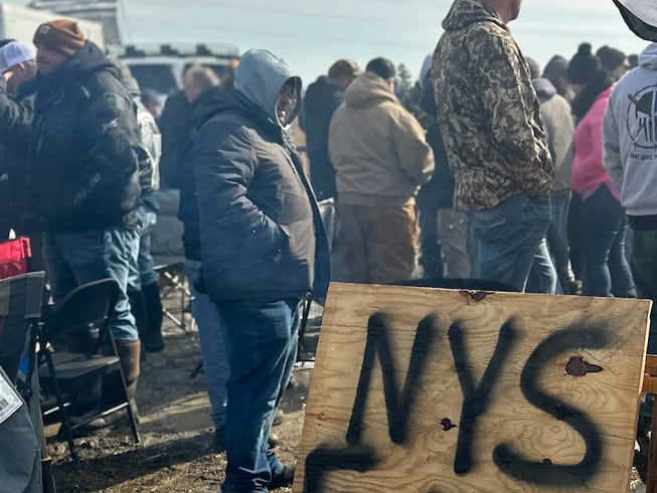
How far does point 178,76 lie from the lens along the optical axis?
17.4 m

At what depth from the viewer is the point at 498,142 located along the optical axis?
16.7 feet

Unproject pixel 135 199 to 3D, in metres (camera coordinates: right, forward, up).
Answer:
(-1.18, 6.59, 0.28)

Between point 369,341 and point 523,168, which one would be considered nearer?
point 369,341

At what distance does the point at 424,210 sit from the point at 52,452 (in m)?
3.89

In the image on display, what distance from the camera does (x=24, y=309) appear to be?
176 inches

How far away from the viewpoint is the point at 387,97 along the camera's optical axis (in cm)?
700

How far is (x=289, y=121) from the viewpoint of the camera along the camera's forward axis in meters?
4.94

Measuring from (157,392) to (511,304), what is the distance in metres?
5.09

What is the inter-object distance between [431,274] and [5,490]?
5.07 metres

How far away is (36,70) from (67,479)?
3.49 metres

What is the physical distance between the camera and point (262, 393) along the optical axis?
445 centimetres

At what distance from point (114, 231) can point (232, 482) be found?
2584 millimetres

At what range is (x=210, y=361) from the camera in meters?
5.55

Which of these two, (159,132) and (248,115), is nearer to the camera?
(248,115)

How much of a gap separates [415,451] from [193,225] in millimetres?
3243

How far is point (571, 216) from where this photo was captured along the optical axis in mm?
7107

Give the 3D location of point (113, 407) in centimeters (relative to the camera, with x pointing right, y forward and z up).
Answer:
(-119, 576, -92)

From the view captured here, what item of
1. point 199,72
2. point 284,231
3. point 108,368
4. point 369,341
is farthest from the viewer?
point 199,72

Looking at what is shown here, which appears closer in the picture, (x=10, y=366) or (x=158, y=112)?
(x=10, y=366)

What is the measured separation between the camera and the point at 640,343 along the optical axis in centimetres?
209

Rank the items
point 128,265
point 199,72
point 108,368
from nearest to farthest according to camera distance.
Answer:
1. point 108,368
2. point 128,265
3. point 199,72

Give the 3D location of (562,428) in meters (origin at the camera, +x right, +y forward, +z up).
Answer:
(0.52, 2.14, -0.41)
